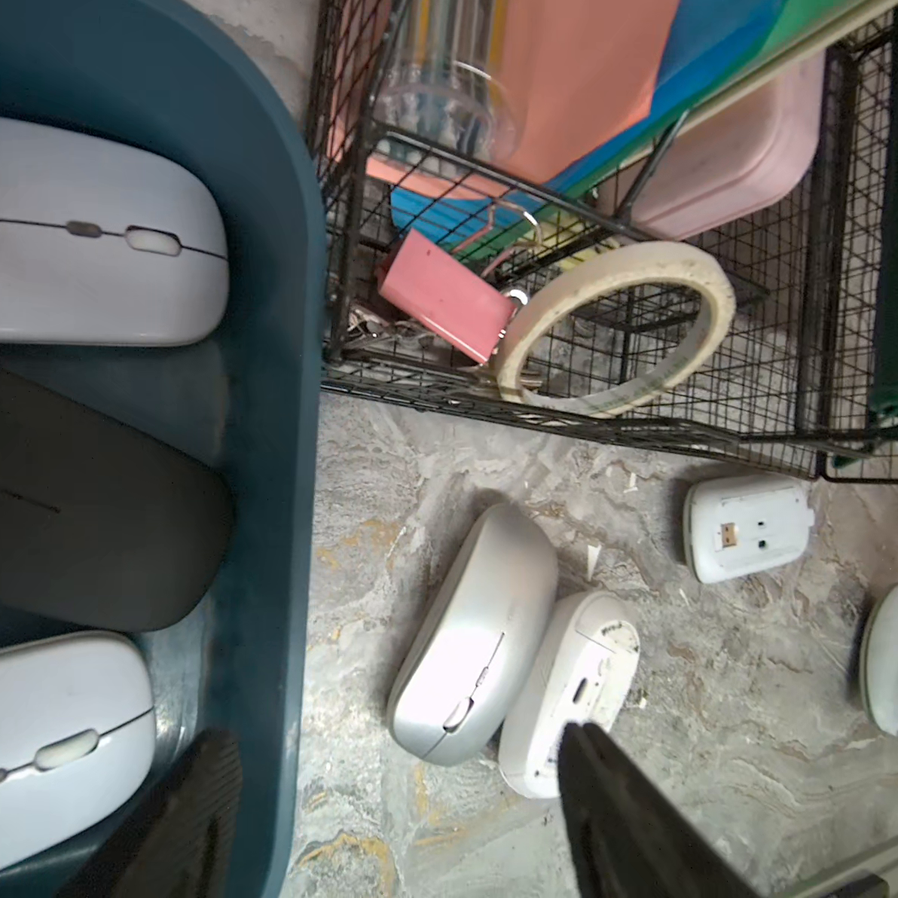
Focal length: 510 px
Should the gripper go up or down in the frame to approach the tape roll?
A) up
B) down
A
Does pushing the gripper 5.8 centimetres ahead make its fingertips overshoot the tape roll?
A) Yes
B) No
B
What should the robot do to move the tape roll at pixel (649,262) to where the grey mouse at pixel (479,639) is? Give the distances along the camera's left/right, up/down and forward/back.
A) 4.9 centimetres to the right / 13.2 centimetres down / 4.6 centimetres forward
B) 4.9 centimetres to the right / 13.2 centimetres up / 4.6 centimetres forward
C) 4.9 centimetres to the left / 13.2 centimetres up / 4.6 centimetres forward
D) 4.9 centimetres to the left / 13.2 centimetres down / 4.6 centimetres forward
D
